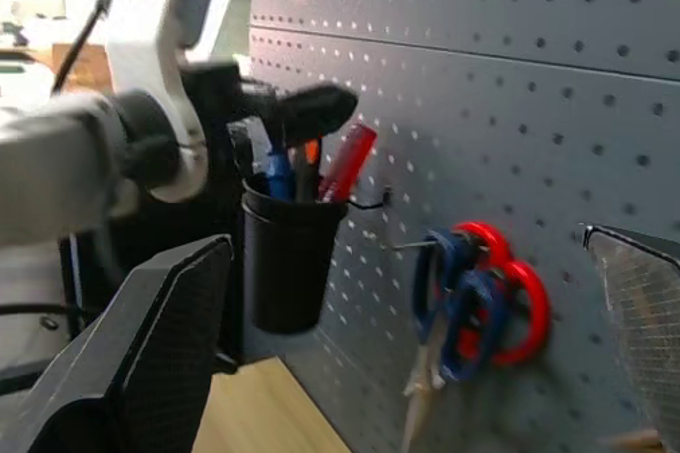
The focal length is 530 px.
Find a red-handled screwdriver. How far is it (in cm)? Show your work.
Location: (347, 161)
Edges: (329, 201), (365, 125)
Apparent span = √((365 - 329)² + (201 - 125)²) = 84 px
True span ≈ 6.1 cm
Distance from the camera = focal length · true span / apparent span = 530 · 6.1 / 84 = 38.5 cm
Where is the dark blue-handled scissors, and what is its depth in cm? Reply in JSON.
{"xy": [457, 354], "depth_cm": 36.0}
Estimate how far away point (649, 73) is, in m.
0.234
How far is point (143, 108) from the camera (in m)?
0.276
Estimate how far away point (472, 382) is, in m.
0.356
